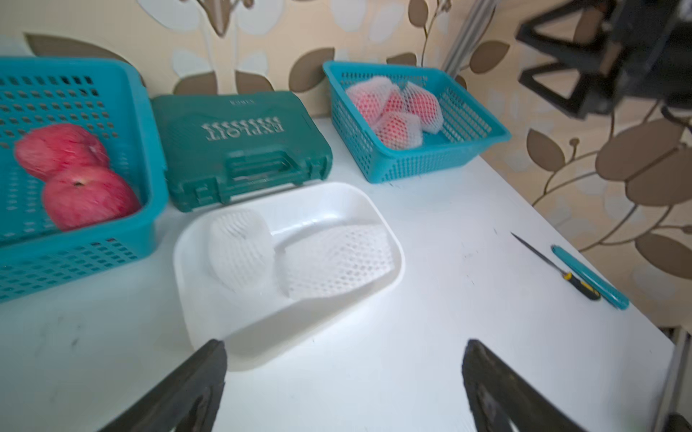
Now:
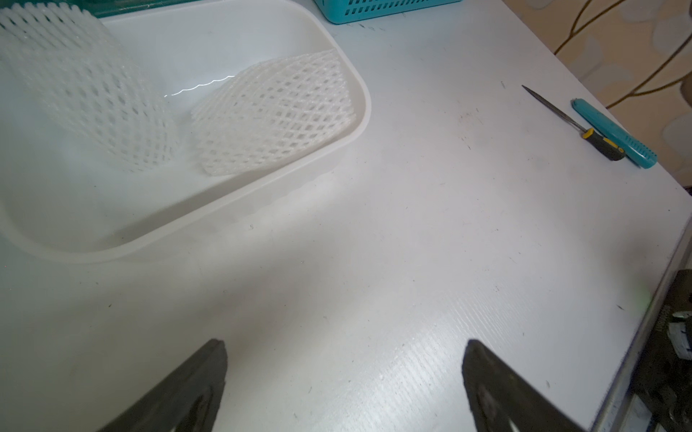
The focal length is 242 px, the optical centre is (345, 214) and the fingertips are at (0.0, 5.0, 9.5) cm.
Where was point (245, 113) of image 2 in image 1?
[323, 261]
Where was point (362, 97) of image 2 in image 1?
[399, 254]
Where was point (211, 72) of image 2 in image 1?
[295, 221]
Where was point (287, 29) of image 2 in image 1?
[348, 199]
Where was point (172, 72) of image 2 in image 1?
[273, 222]
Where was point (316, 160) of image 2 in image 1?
[369, 299]
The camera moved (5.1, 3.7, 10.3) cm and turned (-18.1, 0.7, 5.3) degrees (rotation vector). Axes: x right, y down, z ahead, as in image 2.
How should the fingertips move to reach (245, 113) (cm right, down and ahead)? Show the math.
In image 1: (323, 261)
Lens distortion: small
Without the rotation = (323, 261) rotated by (18.1, -0.7, -5.3) degrees = (321, 186)
Shift in x = 321 - 245 = 76 px
Pixels from centre = 321 - 345 = -24 px
Depth = (focal length * move right - pixels from centre * move ahead) / shift = (242 * 5.1 - (-24) * 10.3) / 76 = (1234.2 - (-247.2)) / 76 = 1481.4 / 76 = 19.5 cm
Right of the camera: about -8.0 cm
Down from the camera: about -7.6 cm
Offset = (right, down, depth) - fingertips = (-8.0, -7.6, 19.5) - (0.0, 5.0, 9.5) = (-8.0, -12.6, 10.0) cm
Between the fingers? no
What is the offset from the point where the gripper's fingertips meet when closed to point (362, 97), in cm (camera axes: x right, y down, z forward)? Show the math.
In image 1: (399, 254)
Lens distortion: small, but non-square pixels can throw off triangulation
Depth: about 20.7 cm
Right of the camera: about 1.5 cm
Down from the camera: about -9.4 cm
Offset = (right, down, depth) - fingertips = (1.5, -9.4, 20.7) - (0.0, 5.0, 9.5) = (1.5, -14.4, 11.2) cm
Between the fingers? no
